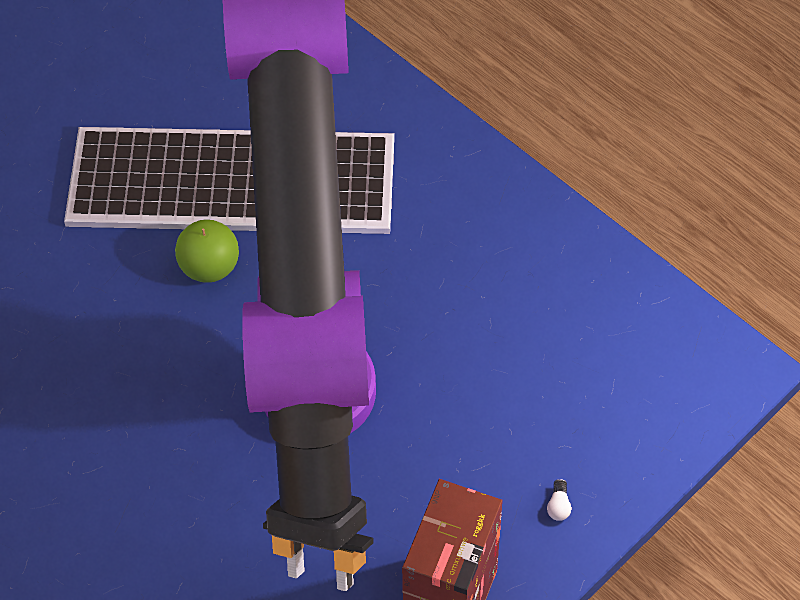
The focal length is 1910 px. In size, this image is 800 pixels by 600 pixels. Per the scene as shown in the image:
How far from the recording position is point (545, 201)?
2.119m

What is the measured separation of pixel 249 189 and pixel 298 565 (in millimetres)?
574

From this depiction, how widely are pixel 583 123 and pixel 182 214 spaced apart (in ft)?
3.795

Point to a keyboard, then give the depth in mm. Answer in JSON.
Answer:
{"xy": [208, 179], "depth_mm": 2120}

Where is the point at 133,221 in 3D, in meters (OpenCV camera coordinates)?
(-0.292, -0.086, 2.095)

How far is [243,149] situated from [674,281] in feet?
1.643

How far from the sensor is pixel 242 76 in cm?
158.3

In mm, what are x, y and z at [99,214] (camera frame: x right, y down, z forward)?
(-330, -94, 2100)

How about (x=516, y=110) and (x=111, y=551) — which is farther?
(x=516, y=110)

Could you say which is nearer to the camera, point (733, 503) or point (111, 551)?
point (111, 551)

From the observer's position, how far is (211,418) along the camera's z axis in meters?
1.979

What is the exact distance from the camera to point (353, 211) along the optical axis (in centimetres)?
209.5

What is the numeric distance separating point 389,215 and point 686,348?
35.4 cm

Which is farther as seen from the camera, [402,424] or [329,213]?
[402,424]

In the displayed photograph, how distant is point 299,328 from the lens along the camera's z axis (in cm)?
154.4

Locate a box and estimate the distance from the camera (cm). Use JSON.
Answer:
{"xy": [454, 546], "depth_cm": 172.4}

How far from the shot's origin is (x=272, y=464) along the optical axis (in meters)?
1.950

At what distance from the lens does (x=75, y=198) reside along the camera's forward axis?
2110mm

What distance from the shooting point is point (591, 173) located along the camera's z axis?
3.049 metres
